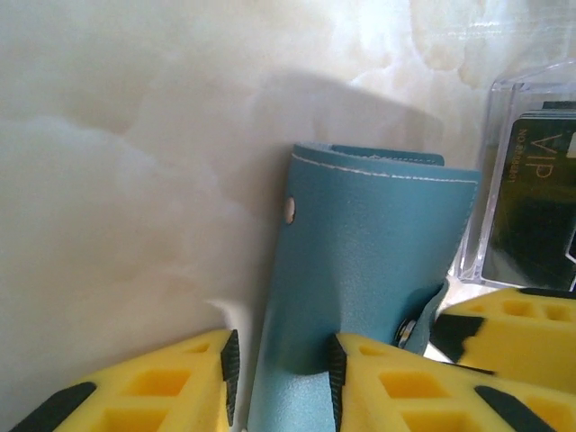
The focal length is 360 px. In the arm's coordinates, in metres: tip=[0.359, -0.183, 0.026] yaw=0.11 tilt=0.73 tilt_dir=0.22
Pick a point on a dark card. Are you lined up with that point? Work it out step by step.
Dark card: at (531, 240)
Going straight down, the gripper lands at: (285, 348)
Offset right in the image ≈ 0.139 m
Offset up in the image ≈ -0.005 m (as if seen from straight overhead; perspective puts the point's pixel above the landing spot)
Image right, in the arm's axes = (cos(yaw), sin(yaw)) = (cos(0.11), sin(0.11)) = (0.994, 0.110)
Image up, in the arm's axes = (-sin(yaw), cos(yaw)) = (-0.110, 0.994)
Move = offset right · image right + offset up · image up = 0.139 · (0.994, 0.110) + (-0.005) · (-0.110, 0.994) = (0.139, 0.010) m
Goal = tip + move = (0.359, -0.183) + (0.139, 0.010) = (0.498, -0.173) m
Length of the move = √(0.139² + 0.010²) = 0.139 m
Lined up (within 0.02 m)? 0.139 ≥ 0.02, so no
